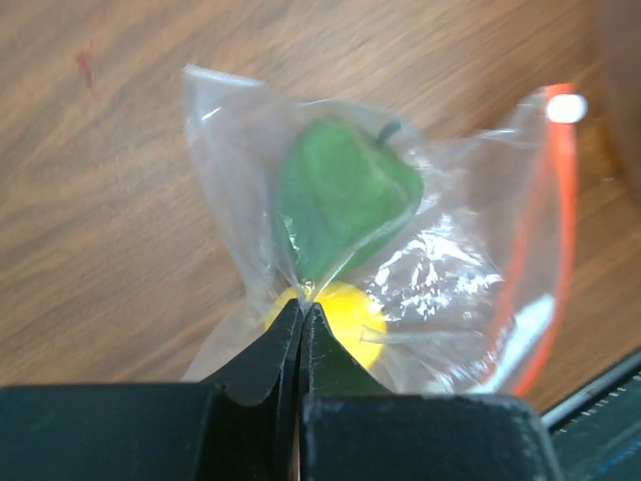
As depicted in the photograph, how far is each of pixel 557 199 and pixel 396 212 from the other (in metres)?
0.130

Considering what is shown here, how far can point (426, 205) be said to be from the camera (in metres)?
0.277

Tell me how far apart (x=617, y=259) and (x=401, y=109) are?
22.2cm

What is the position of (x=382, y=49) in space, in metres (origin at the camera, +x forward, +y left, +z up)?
(0.253, -0.036, 0.127)

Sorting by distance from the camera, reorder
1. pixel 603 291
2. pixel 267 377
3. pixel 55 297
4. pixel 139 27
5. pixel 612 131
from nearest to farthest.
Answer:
pixel 267 377, pixel 139 27, pixel 55 297, pixel 612 131, pixel 603 291

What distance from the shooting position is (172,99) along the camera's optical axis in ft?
0.787

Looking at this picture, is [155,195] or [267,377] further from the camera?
[155,195]

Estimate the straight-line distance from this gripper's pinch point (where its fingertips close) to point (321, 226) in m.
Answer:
0.123

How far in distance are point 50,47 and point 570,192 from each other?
36.3 centimetres

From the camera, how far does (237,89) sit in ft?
0.802

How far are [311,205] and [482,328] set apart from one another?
165mm

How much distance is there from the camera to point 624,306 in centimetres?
32.9

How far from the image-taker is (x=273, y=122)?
252 millimetres

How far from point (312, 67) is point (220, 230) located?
0.122 metres

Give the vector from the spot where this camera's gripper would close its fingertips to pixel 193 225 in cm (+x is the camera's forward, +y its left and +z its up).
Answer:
(11.0, 8.0, 3.6)

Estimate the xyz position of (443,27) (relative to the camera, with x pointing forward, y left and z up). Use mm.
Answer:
(256, -77, 143)

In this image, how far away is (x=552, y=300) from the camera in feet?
1.034

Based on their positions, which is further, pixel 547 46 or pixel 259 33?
pixel 547 46

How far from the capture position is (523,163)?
0.282 metres

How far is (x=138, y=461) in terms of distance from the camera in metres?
0.030

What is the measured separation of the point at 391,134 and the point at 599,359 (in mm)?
271

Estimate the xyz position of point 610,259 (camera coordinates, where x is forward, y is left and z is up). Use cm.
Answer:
(31.7, -23.3, -1.2)

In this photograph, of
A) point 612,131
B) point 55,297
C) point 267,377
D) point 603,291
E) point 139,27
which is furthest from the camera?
point 603,291

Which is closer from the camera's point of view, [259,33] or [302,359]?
[302,359]

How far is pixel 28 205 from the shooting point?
0.239 meters

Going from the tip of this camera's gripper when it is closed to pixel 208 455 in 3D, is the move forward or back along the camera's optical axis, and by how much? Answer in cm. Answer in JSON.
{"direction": "back", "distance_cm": 11.3}

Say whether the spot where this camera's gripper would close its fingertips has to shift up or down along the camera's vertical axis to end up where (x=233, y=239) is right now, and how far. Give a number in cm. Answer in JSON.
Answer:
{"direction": "up", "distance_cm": 2.7}
